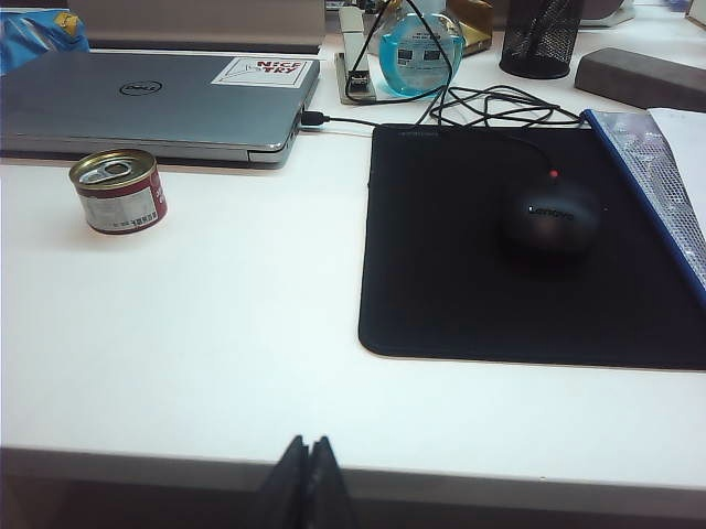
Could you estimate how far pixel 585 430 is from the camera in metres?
0.228

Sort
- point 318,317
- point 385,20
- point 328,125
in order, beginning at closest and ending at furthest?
1. point 318,317
2. point 328,125
3. point 385,20

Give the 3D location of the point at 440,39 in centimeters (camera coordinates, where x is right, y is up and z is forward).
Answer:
(8.2, 22.6, 50.8)

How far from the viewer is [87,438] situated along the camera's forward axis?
0.224 meters

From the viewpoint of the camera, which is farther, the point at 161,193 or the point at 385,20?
the point at 385,20

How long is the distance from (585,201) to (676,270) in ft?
0.228

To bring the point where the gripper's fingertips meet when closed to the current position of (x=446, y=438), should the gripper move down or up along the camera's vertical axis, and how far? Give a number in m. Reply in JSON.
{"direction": "down", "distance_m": 0.041}

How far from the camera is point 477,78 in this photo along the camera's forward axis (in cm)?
59.5

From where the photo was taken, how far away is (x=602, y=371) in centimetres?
25.5

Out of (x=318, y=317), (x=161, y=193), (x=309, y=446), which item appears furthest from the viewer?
(x=161, y=193)

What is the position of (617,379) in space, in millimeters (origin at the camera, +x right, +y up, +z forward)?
(128, -58, 251)

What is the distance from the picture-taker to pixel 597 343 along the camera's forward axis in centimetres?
26.5

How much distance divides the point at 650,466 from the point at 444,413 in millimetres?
88

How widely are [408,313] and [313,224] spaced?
4.34 inches

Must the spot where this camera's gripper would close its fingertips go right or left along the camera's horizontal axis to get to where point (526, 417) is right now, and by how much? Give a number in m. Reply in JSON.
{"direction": "right", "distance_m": 0.086}

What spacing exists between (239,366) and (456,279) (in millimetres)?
136

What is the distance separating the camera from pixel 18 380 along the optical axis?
9.75 inches

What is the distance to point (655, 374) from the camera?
254 mm

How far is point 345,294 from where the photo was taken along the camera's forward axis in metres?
0.298

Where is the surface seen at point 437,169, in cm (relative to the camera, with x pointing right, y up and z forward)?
(6.4, 7.7, 41.3)

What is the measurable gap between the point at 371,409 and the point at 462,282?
10.4 cm

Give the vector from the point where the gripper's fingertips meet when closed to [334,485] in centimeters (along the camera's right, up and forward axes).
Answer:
(0.5, 0.0, -1.1)

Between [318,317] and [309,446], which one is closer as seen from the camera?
[309,446]

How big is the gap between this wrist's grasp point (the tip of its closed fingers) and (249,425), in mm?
144

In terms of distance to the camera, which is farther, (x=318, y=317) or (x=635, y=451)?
(x=318, y=317)

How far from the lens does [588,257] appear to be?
321 mm

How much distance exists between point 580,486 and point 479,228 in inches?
7.06
